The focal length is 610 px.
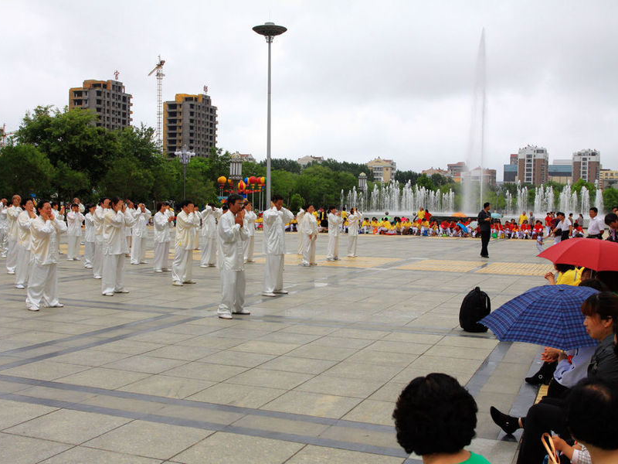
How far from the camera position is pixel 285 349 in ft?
24.1

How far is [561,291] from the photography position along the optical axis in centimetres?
458

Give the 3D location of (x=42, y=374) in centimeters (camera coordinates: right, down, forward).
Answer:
(-271, 145, 611)

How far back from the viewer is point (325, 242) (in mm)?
27548

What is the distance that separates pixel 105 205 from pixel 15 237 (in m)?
4.07

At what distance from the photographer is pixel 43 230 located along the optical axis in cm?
977

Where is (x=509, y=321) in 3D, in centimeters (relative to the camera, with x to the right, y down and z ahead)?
(149, 66, 453)

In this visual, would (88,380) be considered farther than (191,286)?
No

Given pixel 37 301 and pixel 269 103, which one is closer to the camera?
pixel 37 301

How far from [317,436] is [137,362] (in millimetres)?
2837

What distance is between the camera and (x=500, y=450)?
442 centimetres

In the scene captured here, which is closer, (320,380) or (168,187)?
(320,380)

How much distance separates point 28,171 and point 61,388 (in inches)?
1361

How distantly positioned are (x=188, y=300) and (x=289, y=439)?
22.4 feet

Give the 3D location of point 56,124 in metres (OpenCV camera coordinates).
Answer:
(-18.61, -7.95, 44.35)

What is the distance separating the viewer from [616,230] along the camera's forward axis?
12371 mm

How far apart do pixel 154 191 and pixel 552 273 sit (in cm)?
4937

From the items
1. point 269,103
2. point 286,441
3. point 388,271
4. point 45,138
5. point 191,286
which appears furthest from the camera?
point 45,138

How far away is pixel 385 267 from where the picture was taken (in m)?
16.8

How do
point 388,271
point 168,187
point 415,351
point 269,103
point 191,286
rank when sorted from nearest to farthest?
1. point 415,351
2. point 191,286
3. point 388,271
4. point 269,103
5. point 168,187

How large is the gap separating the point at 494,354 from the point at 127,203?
42.9 feet

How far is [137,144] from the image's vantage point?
56677mm

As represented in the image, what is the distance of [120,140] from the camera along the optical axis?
5491 centimetres
